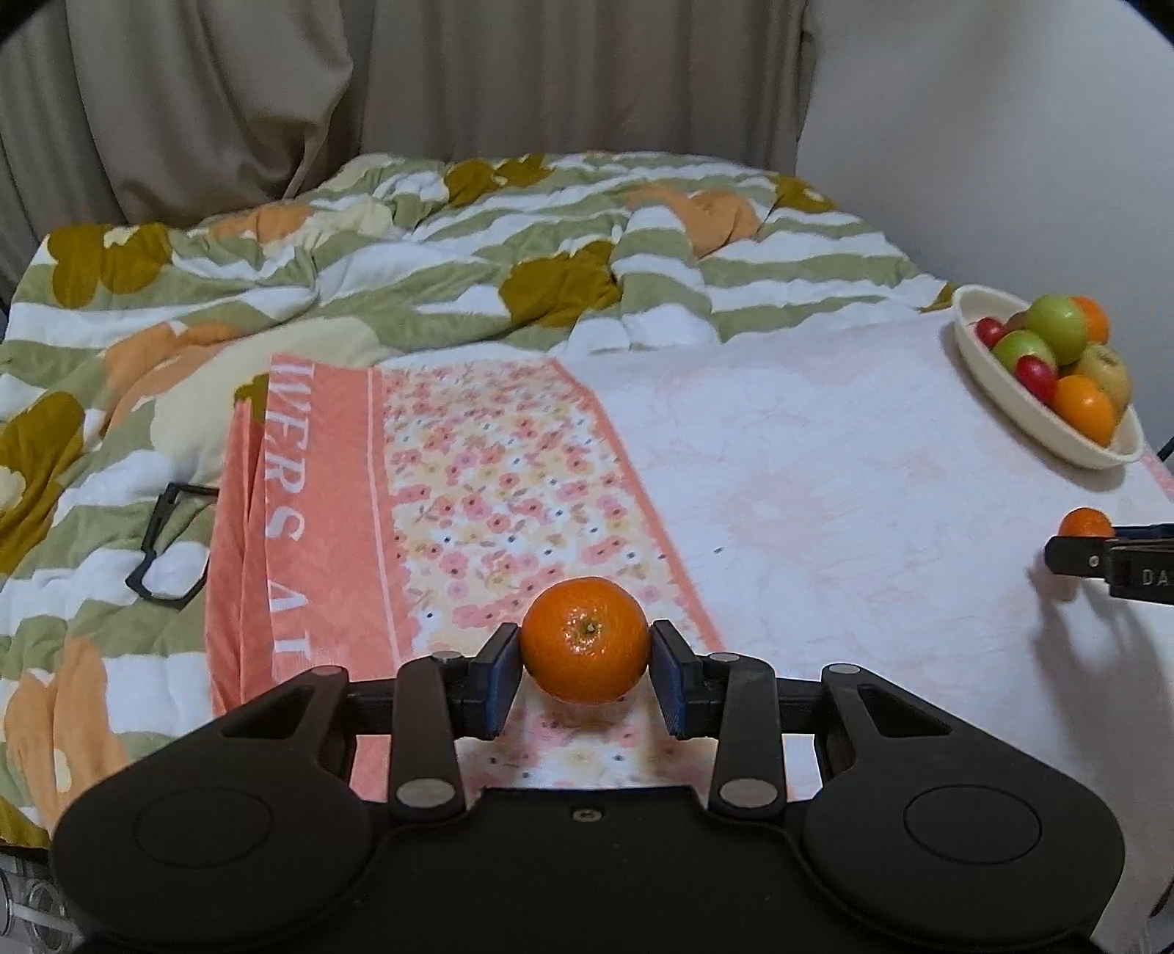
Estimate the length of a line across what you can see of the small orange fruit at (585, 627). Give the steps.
Real span ≈ 3.4 cm
Endpoints: (585, 577), (585, 704)
Apparent span = 704 - 577 = 127 px
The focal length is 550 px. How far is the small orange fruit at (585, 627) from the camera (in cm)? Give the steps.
Depth = focal length * real span / apparent span = 550 * 3.4 / 127 = 14.7 cm
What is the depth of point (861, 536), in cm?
23.1
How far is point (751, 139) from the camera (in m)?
1.216
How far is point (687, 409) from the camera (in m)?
0.274
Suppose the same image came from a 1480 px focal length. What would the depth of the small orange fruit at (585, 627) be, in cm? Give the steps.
Depth = focal length * real span / apparent span = 1480 * 3.4 / 127 = 39.6 cm
